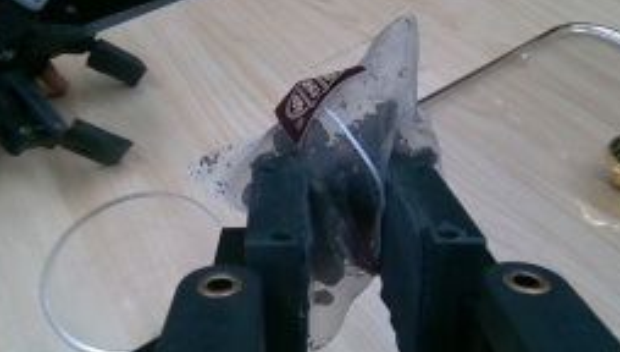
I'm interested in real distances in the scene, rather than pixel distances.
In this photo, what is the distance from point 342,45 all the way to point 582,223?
0.220m

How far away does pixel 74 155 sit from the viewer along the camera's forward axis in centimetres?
36.3

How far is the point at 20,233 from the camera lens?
322 mm

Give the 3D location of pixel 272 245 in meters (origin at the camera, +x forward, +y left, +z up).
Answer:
(0.074, 0.005, -0.010)

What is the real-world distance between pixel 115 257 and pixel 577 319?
0.949 feet

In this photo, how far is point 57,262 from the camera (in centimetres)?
30.9

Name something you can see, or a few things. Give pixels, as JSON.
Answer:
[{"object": "clear plastic cup", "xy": [111, 270]}, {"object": "clear packet", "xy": [340, 140]}]

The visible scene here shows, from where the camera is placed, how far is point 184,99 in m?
0.395

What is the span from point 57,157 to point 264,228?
0.331m

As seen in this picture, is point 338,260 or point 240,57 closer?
point 338,260

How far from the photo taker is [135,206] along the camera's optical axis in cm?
33.4

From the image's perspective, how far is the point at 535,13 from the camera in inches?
17.69

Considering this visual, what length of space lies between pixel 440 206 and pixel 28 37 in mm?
339

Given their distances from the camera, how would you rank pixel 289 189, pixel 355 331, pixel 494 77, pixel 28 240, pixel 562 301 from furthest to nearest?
pixel 494 77, pixel 28 240, pixel 355 331, pixel 289 189, pixel 562 301

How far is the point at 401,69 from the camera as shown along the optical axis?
0.113 metres

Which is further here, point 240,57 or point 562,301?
point 240,57

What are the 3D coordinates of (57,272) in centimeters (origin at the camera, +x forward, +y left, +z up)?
(30.5, 14.7, -5.6)

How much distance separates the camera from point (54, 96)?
403mm
